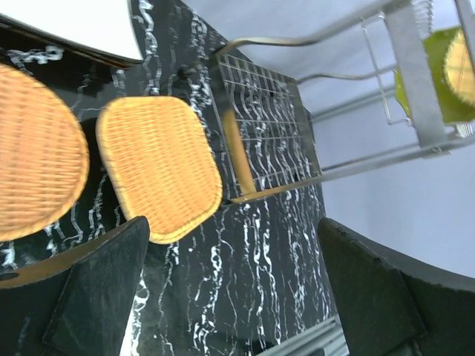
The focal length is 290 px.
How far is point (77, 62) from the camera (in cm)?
38.2
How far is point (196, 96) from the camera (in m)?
0.57
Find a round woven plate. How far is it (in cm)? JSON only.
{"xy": [43, 144], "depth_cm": 30.7}
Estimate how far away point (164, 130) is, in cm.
44.5
